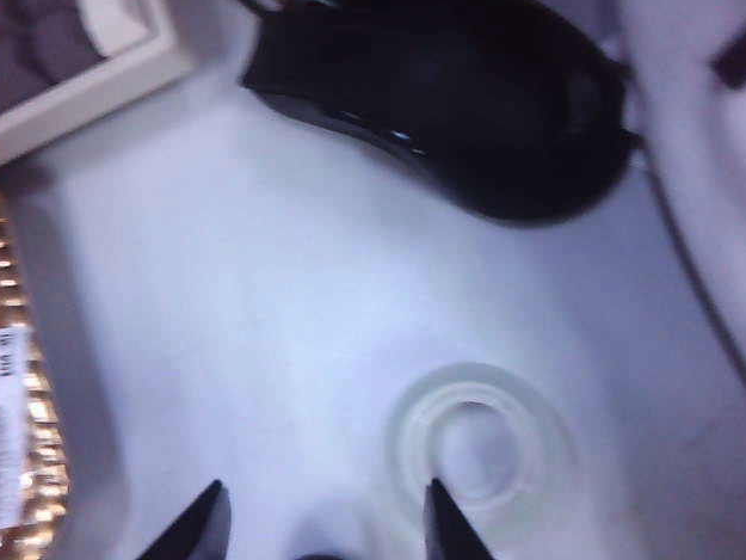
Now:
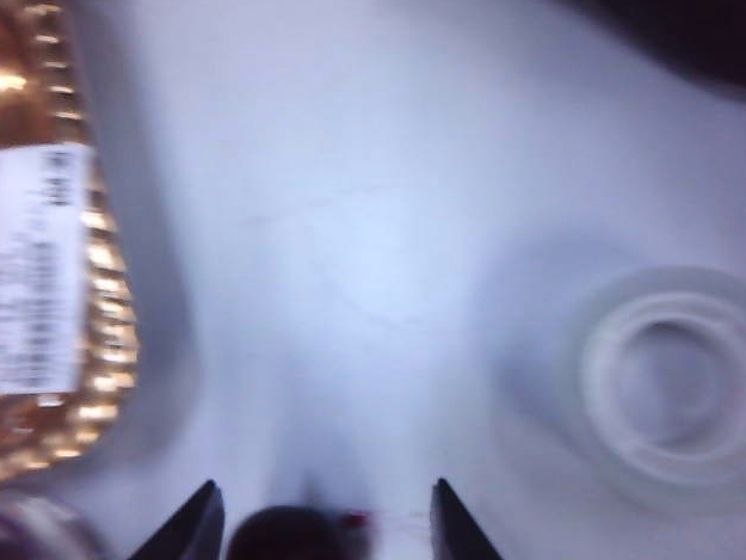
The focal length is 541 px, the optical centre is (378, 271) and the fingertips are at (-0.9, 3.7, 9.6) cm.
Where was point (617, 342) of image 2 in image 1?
[426, 422]
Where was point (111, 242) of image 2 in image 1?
[46, 400]
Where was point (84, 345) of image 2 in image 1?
[26, 486]
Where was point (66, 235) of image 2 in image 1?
[10, 399]
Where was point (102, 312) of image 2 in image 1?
[40, 456]
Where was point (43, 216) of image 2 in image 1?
out of view
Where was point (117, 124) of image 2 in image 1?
[53, 296]
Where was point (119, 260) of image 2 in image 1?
[52, 413]
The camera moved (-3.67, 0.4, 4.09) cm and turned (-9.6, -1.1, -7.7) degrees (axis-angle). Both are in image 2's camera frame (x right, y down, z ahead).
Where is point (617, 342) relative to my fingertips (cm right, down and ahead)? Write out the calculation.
Match in image 1: (426, 422)
Lens distortion: small
Without the rotation = (426, 422) rotated by (9.6, 1.1, 7.7) degrees = (421, 334)
Disparity in x = 421 - 617 = -196 px
Pixels from centre = 421 - 378 = 43 px
Depth = (focal length * move right - pixels from centre * move ahead) / disparity = (541 * (-3.67) - 43 * 4.09) / (-196) = (-1985.47 - 175.87) / (-196) = -2161.34 / (-196) = 11.0 cm
Right of the camera = (x - centre x) * depth / focal length = (617 - 378) * 11.0 / 541 = 4.9 cm
Down from the camera = (y - centre y) * depth / focal length = (342 - 271) * 11.0 / 541 = 1.4 cm
From the fingertips = (right, down, depth) - fingertips = (4.9, 1.4, 11.0) - (-0.9, 3.7, 9.6) = (5.8, -2.3, 1.4) cm
Would closing now pinch that exact spot? no
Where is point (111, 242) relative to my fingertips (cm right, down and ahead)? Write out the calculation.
Match in image 1: (46, 400)
Lens distortion: small
Without the rotation = (46, 400) rotated by (9.6, 1.1, 7.7) degrees = (58, 263)
Disparity in x = 58 - 111 = -53 px
Pixels from centre = 58 - 378 = -320 px
Depth = (focal length * move right - pixels from centre * move ahead) / disparity = (541 * (-3.67) - (-320) * 4.09) / (-53) = (-1985.47 - (-1308.8)) / (-53) = -676.67 / (-53) = 12.8 cm
Right of the camera = (x - centre x) * depth / focal length = (111 - 378) * 12.8 / 541 = -6.3 cm
Down from the camera = (y - centre y) * depth / focal length = (242 - 271) * 12.8 / 541 = -0.7 cm
From the fingertips = (right, down, depth) - fingertips = (-6.3, -0.7, 12.8) - (-0.9, 3.7, 9.6) = (-5.4, -4.4, 3.2) cm
Would closing now pinch that exact spot? no
